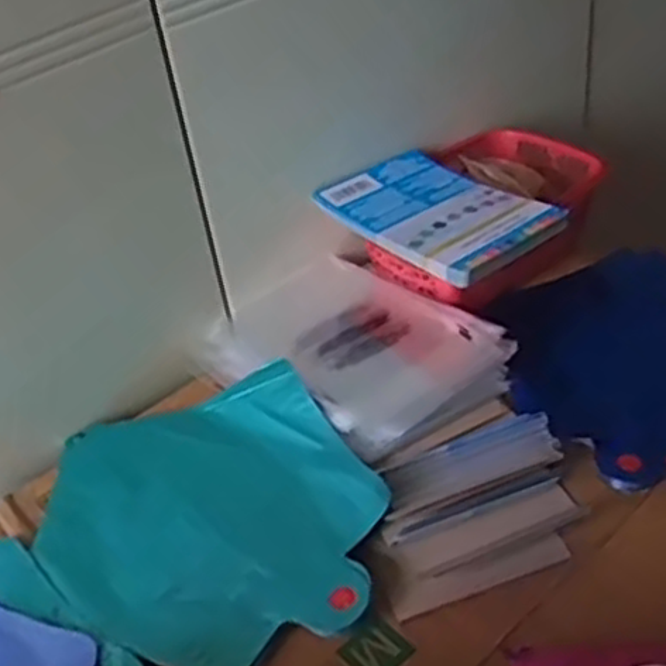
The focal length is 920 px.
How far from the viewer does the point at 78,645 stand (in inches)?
21.98

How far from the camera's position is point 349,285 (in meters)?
0.833

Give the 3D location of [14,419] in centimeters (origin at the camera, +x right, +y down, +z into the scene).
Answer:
(-23.6, 6.4, 69.9)

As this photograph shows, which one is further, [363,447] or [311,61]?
[311,61]

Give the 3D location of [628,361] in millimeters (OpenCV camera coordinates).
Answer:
(246, 24, 761)

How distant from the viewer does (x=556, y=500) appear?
607 mm

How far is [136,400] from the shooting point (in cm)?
74.5

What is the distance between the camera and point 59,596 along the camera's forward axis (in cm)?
59.4

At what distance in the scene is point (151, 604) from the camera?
58.2cm

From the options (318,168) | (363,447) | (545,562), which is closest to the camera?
(545,562)

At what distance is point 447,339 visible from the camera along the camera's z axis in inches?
28.59

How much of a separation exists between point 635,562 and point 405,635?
0.494 feet

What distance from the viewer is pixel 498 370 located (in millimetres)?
703

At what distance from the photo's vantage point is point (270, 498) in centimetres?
63.3

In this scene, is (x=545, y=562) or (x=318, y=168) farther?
(x=318, y=168)

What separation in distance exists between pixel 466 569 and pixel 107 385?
12.54 inches

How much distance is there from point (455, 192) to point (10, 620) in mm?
464

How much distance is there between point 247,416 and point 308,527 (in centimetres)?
11.5

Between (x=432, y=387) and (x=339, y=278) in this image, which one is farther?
(x=339, y=278)

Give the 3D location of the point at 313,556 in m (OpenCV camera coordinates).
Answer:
(-0.011, 0.140, 0.588)

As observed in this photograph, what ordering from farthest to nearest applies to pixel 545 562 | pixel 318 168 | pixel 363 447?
pixel 318 168 → pixel 363 447 → pixel 545 562

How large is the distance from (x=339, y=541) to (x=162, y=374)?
0.233m

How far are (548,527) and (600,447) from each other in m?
0.084
